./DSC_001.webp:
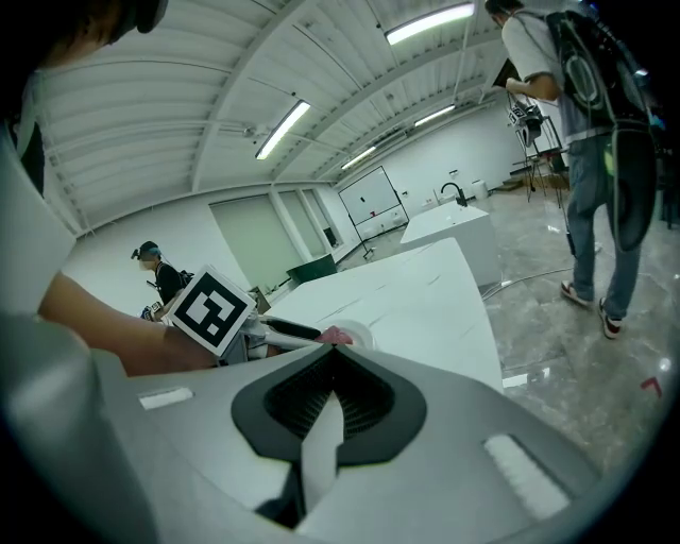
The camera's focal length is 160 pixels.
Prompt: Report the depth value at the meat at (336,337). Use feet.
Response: It's about 0.7ft away.

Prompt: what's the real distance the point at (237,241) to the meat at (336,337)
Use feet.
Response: roughly 11.3ft

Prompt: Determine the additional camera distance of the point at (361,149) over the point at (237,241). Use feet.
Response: About 3.6ft.

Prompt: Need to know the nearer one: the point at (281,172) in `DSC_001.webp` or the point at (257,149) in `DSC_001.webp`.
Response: The closer one is the point at (257,149) in `DSC_001.webp`.

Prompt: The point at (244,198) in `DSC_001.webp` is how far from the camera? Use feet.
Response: Its depth is about 10.4ft.

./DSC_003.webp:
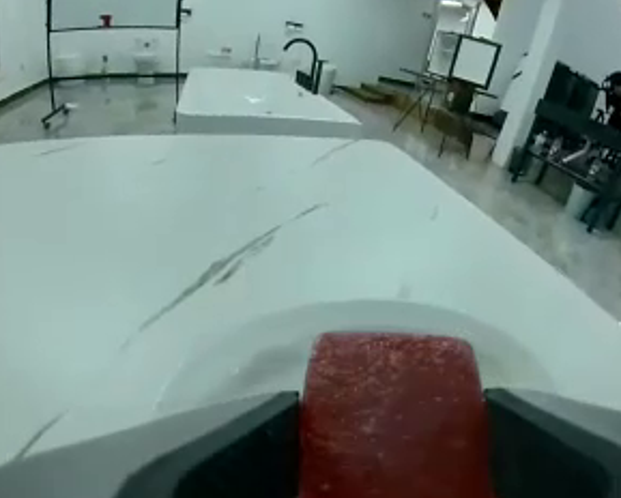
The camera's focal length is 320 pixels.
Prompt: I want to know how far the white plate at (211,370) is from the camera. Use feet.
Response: It's 0.5ft away.

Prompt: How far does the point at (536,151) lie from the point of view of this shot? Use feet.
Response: 9.0ft or so.

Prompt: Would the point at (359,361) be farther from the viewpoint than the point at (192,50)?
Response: no

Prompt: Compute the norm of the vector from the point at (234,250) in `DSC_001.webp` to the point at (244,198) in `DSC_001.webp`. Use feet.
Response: Looks like 4.2ft.

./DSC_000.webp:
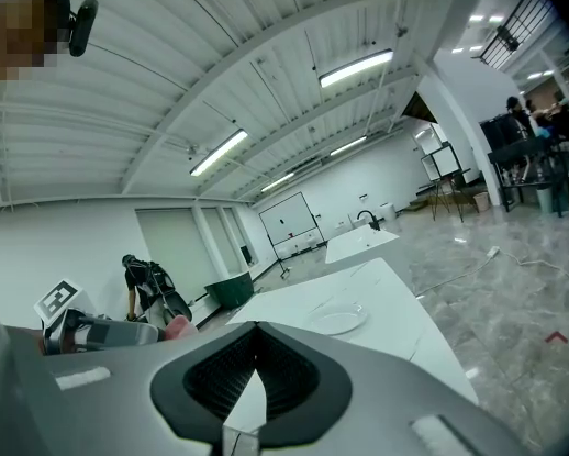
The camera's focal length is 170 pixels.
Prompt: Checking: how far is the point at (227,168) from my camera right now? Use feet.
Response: Close to 11.8ft.

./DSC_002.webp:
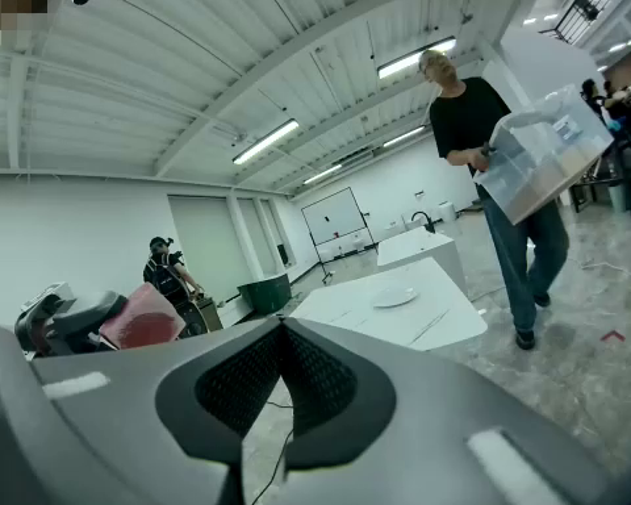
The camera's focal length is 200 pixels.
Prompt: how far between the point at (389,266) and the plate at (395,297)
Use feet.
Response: That's roughly 4.3ft.

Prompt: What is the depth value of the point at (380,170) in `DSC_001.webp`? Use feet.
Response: Roughly 10.1ft.

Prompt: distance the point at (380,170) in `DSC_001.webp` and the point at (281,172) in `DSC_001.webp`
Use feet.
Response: About 7.5ft.

